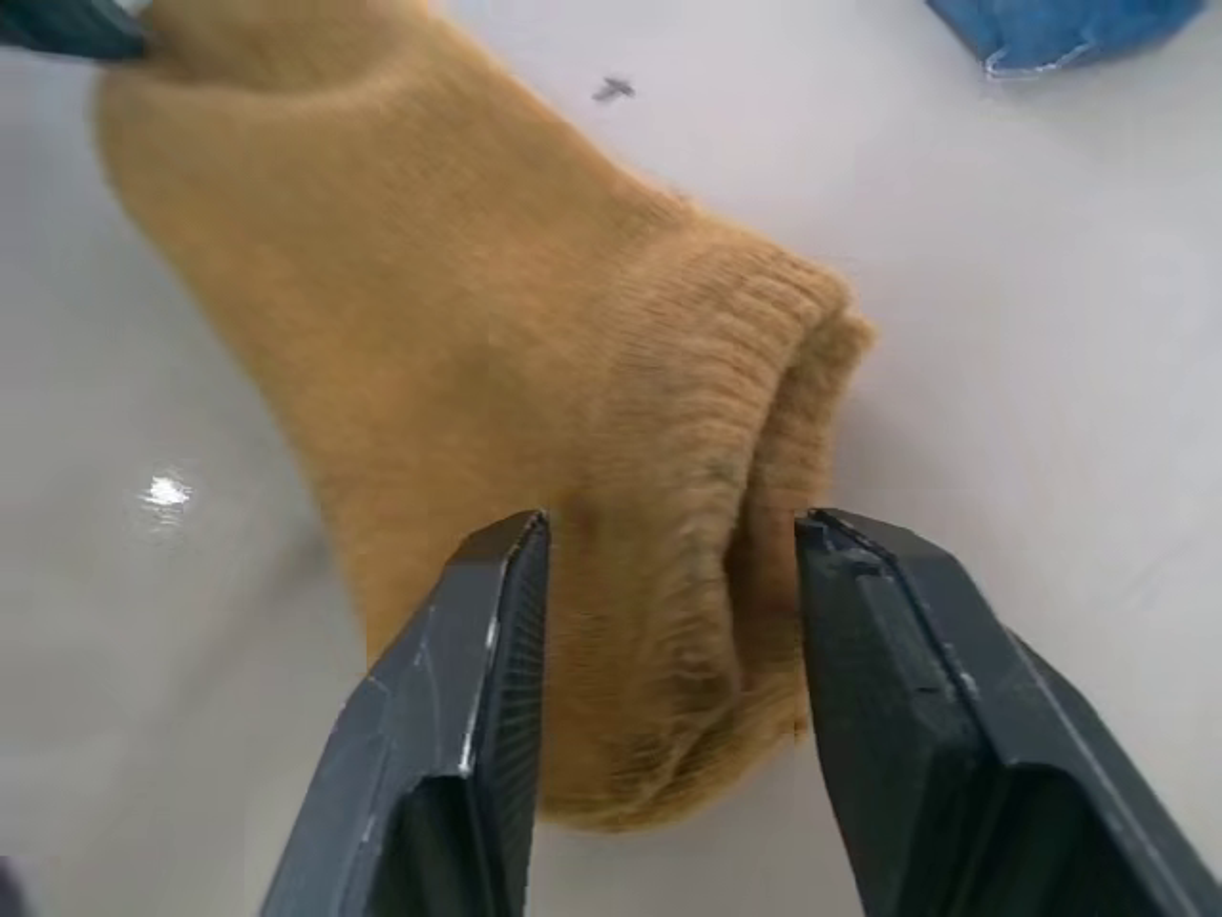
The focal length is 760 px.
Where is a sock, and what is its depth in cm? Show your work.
Pixel: (485, 329)
Opposite edges: (342, 569), (611, 162)
Size in the image = sqrt((611 - 342)^2 + (569 - 162)^2) = 488 px
Actual size ≈ 8.0 cm
Distance = focal length * actual size / size in the image = 760 * 8.0 / 488 = 12.5 cm
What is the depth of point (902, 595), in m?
0.07
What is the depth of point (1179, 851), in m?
0.05
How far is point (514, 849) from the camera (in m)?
0.07
